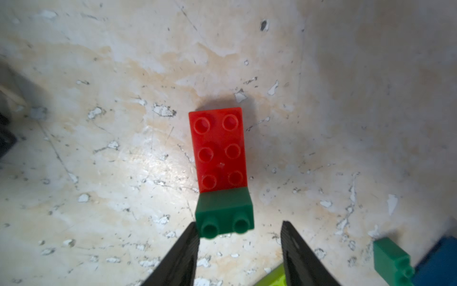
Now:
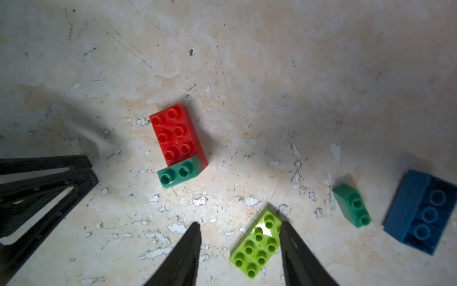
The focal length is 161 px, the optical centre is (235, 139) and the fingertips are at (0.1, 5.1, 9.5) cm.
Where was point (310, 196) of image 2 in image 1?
[349, 244]
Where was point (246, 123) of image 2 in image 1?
[308, 150]
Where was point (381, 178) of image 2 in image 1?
[421, 237]
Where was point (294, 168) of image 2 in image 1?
[344, 213]
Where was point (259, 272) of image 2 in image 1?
out of view
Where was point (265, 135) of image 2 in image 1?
[326, 170]
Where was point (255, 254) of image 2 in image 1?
out of view
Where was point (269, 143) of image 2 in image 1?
[327, 180]
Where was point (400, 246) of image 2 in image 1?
out of view
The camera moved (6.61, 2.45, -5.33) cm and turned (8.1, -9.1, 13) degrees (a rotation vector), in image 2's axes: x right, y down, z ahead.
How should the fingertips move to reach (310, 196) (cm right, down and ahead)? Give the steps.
In image 1: (349, 244)
Lens distortion: small
Corrected for the turn = (349, 244) rotated by (-8.1, 9.1, -13) degrees = (441, 260)
Parallax in x = 441 - 310 = 131 px
Pixels from centre = 441 - 235 = 206 px
Depth = (focal length * move right - pixels from centre * move ahead) / parallax = (161 * 6.61 - 206 * (-5.33)) / 131 = (1064.21 - (-1097.98)) / 131 = 2162.19 / 131 = 16.5 cm
Right of the camera ≈ 7.6 cm
Down from the camera ≈ 5.5 cm
From the fingertips = (right, down, depth) - fingertips = (7.6, 5.5, 16.5) - (0.1, 5.1, 9.5) = (7.5, 0.4, 7.0) cm
Between the fingers? no
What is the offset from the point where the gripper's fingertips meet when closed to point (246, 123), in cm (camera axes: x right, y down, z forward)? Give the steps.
In image 1: (308, 150)
Lens distortion: small
Corrected for the turn = (308, 150) rotated by (-8.1, 9.1, -13) degrees = (346, 153)
Parallax in x = 346 - 246 = 100 px
Pixels from centre = 346 - 235 = 111 px
Depth = (focal length * move right - pixels from centre * move ahead) / parallax = (161 * 6.61 - 111 * (-5.33)) / 100 = (1064.21 - (-591.63)) / 100 = 1655.84 / 100 = 16.6 cm
Right of the camera ≈ 1.2 cm
Down from the camera ≈ -1.5 cm
From the fingertips = (right, down, depth) - fingertips = (1.2, -1.5, 16.6) - (0.1, 5.1, 9.5) = (1.1, -6.6, 7.1) cm
Between the fingers? no
